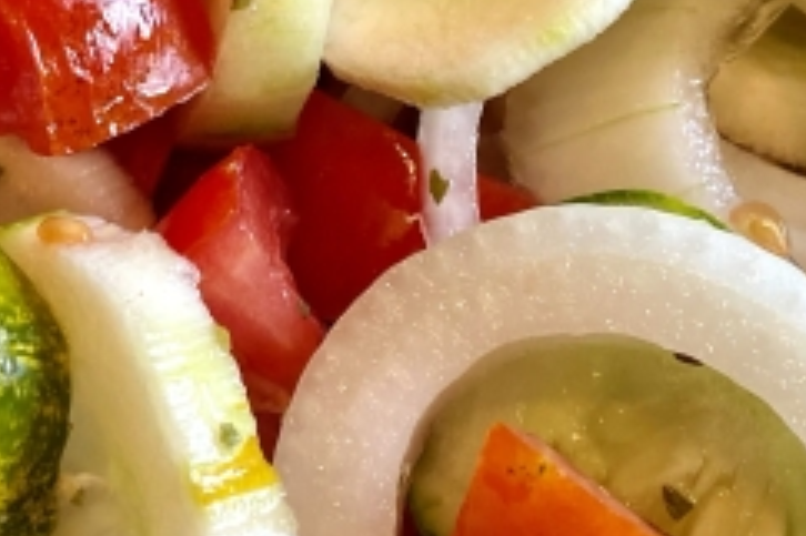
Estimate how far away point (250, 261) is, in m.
0.255
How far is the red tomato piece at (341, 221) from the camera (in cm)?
27.0
